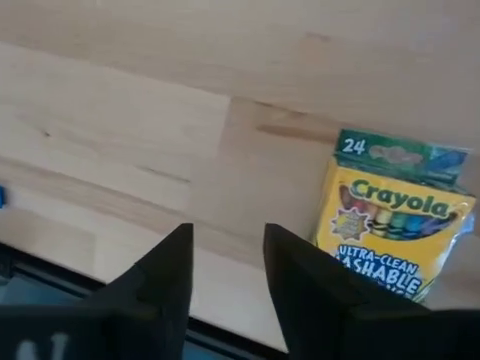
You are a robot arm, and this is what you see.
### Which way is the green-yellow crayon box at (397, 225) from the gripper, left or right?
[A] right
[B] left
A

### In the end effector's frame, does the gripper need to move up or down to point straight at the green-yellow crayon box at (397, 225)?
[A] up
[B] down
B

